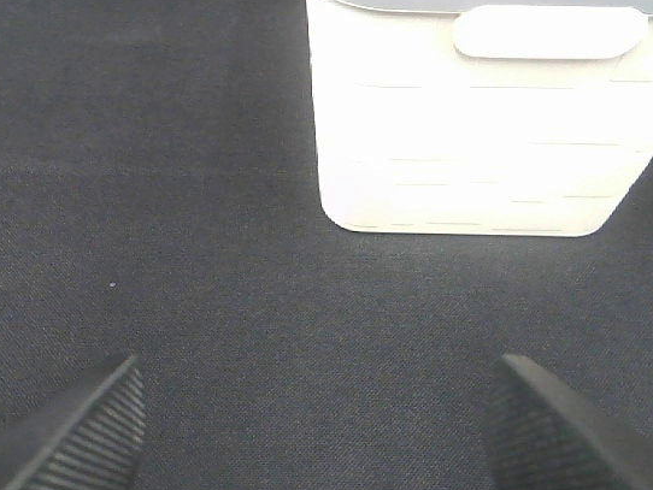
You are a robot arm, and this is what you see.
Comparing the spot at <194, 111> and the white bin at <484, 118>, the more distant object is the spot at <194, 111>.
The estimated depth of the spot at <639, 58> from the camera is 31 cm.
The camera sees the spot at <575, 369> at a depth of 39 cm.
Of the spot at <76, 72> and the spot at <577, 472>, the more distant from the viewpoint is the spot at <76, 72>.
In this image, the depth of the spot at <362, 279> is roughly 43 cm.
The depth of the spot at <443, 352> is 39 cm.
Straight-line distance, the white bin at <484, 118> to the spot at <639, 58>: 8 cm.
